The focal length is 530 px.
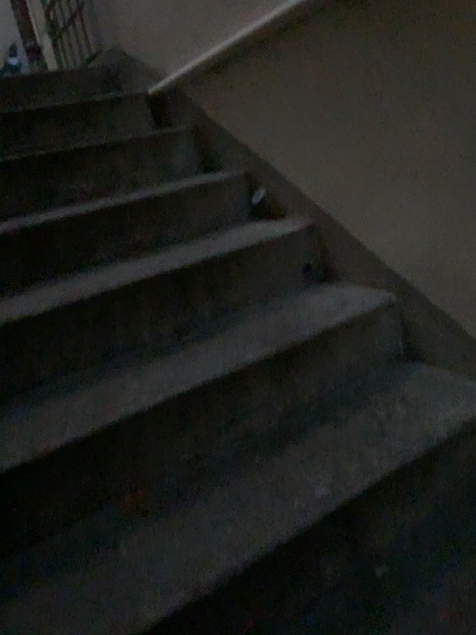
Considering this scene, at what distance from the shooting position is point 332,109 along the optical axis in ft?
4.65

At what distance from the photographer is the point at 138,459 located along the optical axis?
1.11 meters

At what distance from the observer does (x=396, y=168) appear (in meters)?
1.29

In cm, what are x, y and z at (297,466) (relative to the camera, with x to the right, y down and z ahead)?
(13, 32, 110)

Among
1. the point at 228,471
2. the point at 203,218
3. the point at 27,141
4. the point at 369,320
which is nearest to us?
the point at 228,471

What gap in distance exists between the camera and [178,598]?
2.83ft

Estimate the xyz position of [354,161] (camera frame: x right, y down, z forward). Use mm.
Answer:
(313, -397, 1410)

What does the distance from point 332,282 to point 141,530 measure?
934 millimetres

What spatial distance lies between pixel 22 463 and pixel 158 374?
33cm

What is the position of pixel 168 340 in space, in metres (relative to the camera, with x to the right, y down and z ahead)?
(-0.18, 0.08, 1.39)

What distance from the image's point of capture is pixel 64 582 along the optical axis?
0.92 m

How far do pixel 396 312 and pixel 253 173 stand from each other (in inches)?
29.0

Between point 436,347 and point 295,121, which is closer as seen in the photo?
point 436,347

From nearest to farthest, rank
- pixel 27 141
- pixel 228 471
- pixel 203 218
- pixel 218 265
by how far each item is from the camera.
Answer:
pixel 228 471, pixel 218 265, pixel 203 218, pixel 27 141

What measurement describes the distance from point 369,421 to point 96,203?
1.02 metres

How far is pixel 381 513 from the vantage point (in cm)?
106

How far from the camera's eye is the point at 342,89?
1.36 metres

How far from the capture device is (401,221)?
133cm

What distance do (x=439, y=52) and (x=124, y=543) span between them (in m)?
1.14

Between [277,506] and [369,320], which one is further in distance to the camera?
[369,320]

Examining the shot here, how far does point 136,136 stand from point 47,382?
1132 millimetres

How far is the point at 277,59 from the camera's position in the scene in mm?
1547

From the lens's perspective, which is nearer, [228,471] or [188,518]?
[188,518]
